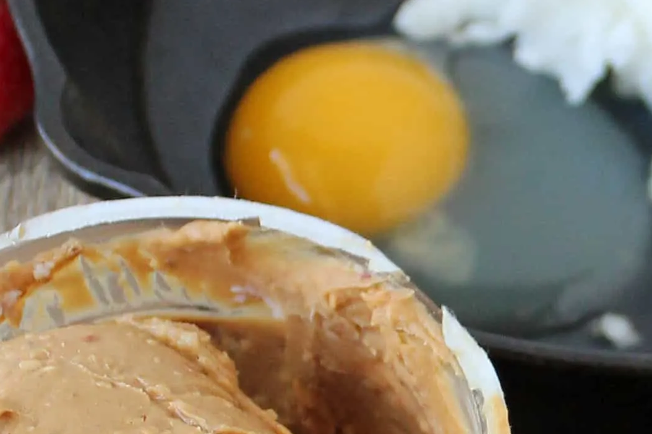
From the camera's viewpoint, the closer of pixel <476, 224> and pixel <41, 358> is pixel <41, 358>.
A string stretched from pixel <498, 23> to the raw egg seen at <347, 136> would measure 4 cm.
The raw egg seen at <347, 136> is at a depth of 43 cm.
Relative to the camera, pixel <614, 283> sits at a depth of 42 cm.
Pixel <498, 23> is at a depth of 45 cm.
